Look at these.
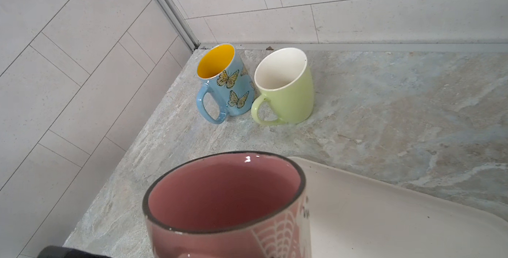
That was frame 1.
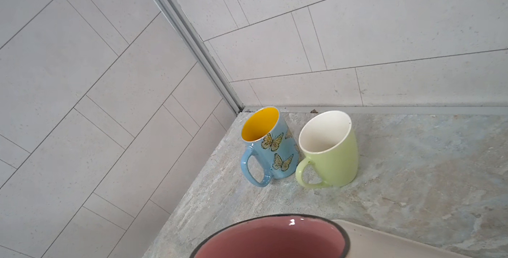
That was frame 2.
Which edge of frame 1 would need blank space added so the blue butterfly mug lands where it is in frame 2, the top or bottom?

top

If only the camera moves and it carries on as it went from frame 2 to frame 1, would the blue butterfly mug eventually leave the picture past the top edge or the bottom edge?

the top edge

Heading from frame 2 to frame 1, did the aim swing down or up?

down

